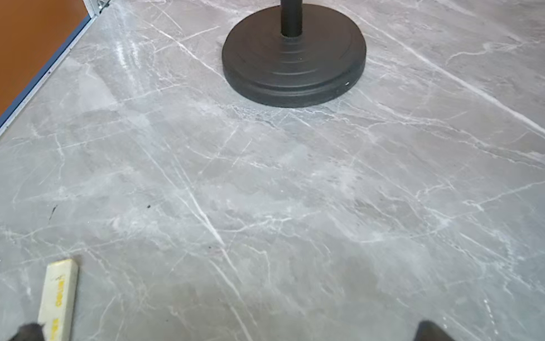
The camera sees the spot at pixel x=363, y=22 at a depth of 327 mm.
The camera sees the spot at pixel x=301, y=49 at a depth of 273 mm.
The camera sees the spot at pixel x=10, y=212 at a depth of 223 mm.
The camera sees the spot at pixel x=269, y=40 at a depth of 283 mm.
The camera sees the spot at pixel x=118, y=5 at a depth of 375 mm.
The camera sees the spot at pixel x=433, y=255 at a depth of 200 mm.
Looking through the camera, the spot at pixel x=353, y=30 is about 292 mm away.
